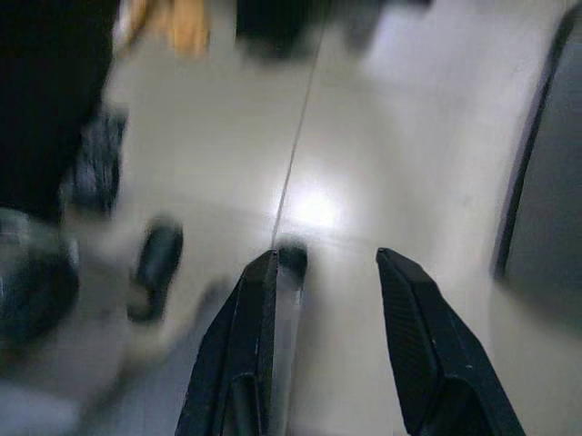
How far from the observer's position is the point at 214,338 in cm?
8.0

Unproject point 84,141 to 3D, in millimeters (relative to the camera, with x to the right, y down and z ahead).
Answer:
(-371, -130, 673)

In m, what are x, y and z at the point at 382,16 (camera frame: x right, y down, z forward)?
(0.176, -0.370, 0.698)

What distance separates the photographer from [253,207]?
2.216 ft

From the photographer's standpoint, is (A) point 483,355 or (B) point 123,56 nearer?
(A) point 483,355

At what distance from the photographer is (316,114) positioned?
68.6 cm

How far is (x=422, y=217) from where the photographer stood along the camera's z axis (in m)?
0.665

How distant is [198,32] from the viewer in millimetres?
690

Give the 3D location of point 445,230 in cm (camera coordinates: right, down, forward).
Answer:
(27.9, 3.1, 66.3)

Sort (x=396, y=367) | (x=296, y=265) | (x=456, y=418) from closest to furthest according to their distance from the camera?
(x=456, y=418) < (x=396, y=367) < (x=296, y=265)

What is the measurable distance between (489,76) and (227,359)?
0.768 meters

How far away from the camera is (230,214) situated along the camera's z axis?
67.5cm

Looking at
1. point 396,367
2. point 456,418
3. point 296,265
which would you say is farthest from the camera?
point 296,265

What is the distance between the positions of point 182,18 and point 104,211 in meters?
0.382

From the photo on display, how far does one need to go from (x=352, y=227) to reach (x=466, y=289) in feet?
0.752

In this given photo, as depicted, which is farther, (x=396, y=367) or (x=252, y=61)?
(x=252, y=61)

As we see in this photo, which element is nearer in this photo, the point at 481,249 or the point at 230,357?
the point at 230,357

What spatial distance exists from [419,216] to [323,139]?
0.223 metres

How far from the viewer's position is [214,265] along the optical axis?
66.7 centimetres

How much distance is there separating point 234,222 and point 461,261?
0.413 m

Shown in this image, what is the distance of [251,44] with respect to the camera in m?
0.702

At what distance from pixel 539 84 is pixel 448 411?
0.786 meters

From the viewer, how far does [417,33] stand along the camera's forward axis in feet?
2.271
